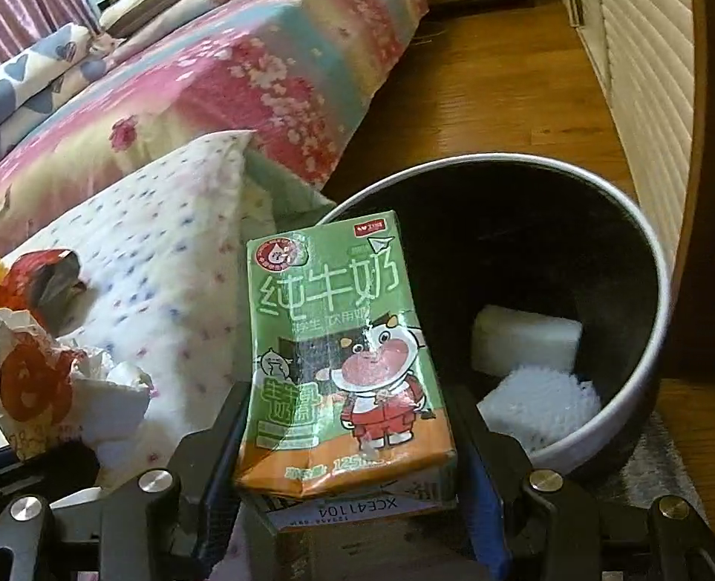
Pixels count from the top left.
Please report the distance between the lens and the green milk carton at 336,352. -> The green milk carton at 336,352 sits about 10.6 cm away.
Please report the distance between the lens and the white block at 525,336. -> The white block at 525,336 sits about 28.1 cm away.
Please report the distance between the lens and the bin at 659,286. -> The bin at 659,286 sits about 15.2 cm away.
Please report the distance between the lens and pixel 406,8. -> Pixel 406,8 sits about 142.9 cm away.
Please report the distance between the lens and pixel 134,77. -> Pixel 134,77 sits about 87.2 cm away.
